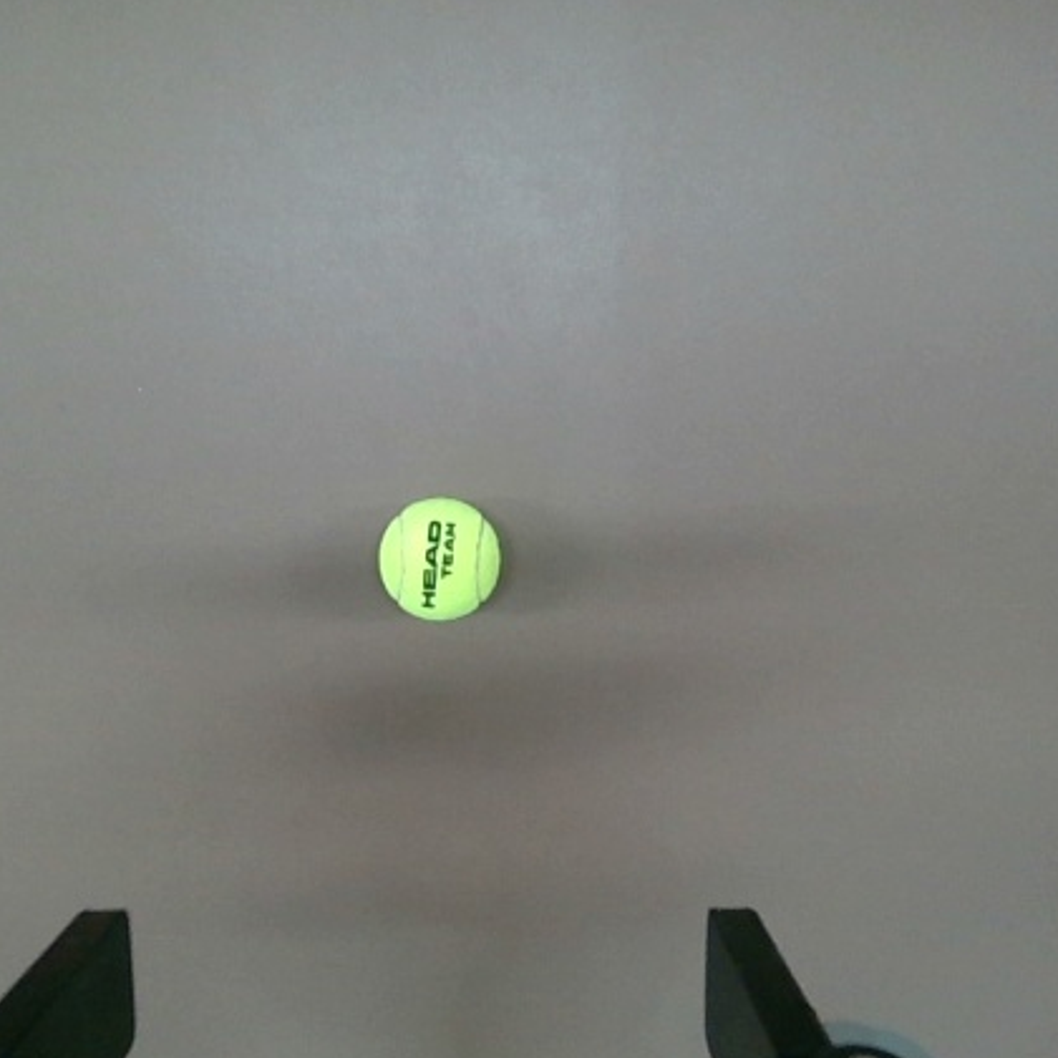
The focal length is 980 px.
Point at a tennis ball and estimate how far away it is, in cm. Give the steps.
Pixel: (439, 563)
Endpoints: (379, 559), (502, 559)
Size in the image = 502 - 379 = 123 px
True size ≈ 6.6 cm
Distance from the camera = focal length · true size / size in the image = 980 · 6.6 / 123 = 52.6 cm
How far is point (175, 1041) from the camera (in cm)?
63.6
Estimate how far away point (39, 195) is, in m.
0.53
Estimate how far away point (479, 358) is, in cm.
54.7
